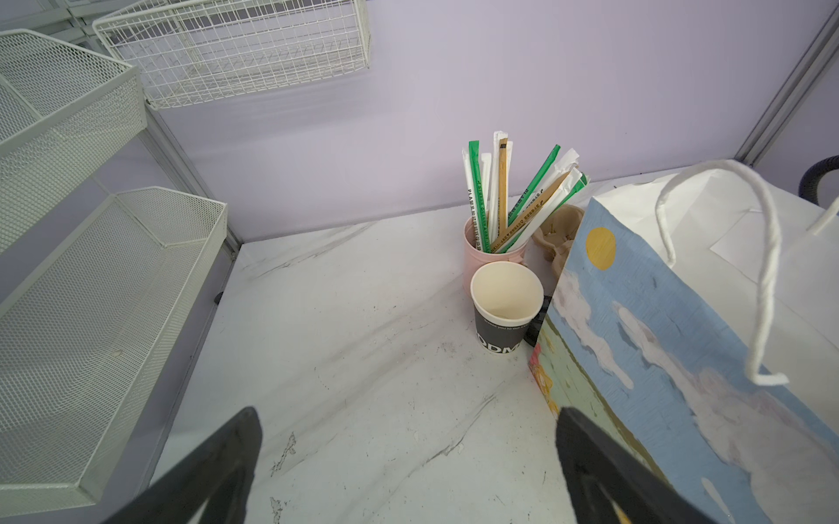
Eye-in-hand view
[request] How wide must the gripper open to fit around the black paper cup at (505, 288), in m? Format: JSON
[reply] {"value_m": 0.082}
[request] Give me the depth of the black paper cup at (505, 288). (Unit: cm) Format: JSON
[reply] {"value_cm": 40.8}
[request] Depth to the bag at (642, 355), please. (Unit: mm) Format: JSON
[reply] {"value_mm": 202}
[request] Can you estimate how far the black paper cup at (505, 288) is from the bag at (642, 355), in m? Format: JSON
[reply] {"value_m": 0.209}
